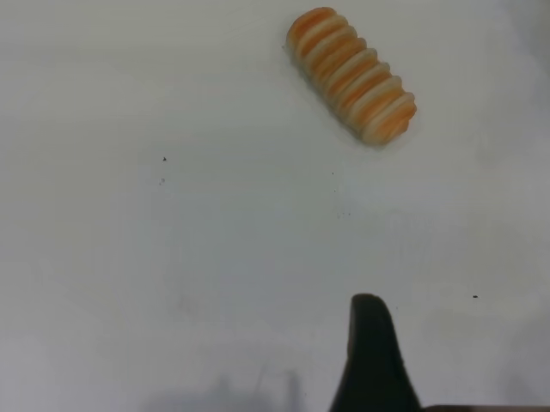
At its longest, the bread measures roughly 5.7 inches.
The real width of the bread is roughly 2.4 inches.
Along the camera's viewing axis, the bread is 18.6 inches out.
